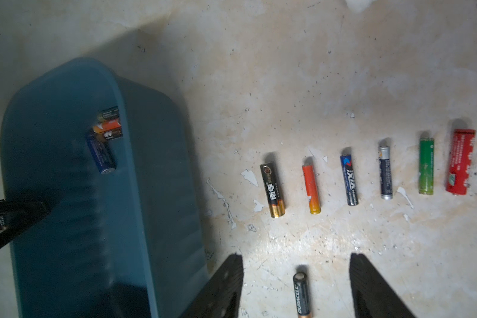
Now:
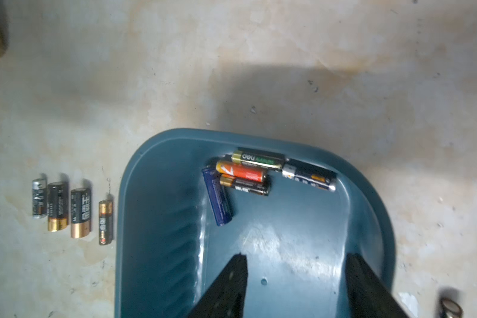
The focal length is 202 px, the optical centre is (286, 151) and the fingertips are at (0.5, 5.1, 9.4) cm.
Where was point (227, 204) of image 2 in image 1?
[107, 155]
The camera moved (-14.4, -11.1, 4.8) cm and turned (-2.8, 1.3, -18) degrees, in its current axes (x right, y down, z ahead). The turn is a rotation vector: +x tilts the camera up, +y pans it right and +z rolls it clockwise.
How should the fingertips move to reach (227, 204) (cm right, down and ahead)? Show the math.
In image 1: (107, 155)
Lens distortion: small
Corrected for the turn = (107, 155) rotated by (2.8, -1.3, 18) degrees = (107, 87)
Disparity in x = 107 - 227 = -120 px
Pixels from centre = 107 - 286 = -179 px
Depth = (focal length · move right - pixels from centre · move ahead) / disparity = (202 · (-14.4) - (-179) · 4.8) / (-120) = (-2908.8 - (-859.2)) / (-120) = -2049.6 / (-120) = 17.1 cm
Right of the camera ≈ -5.0 cm
Down from the camera ≈ 4.1 cm
From the fingertips = (right, down, depth) - fingertips = (-5.0, 4.1, 17.1) - (0.5, 5.1, 9.4) = (-5.5, -1.0, 7.7) cm
If I closed now, would that point be between the fingertips? no
